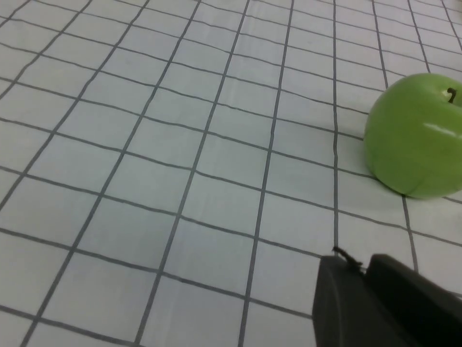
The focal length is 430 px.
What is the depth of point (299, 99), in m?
0.356
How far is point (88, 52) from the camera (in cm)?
35.0
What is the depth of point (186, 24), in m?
0.409
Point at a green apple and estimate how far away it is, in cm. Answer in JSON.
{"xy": [429, 138], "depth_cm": 26.3}
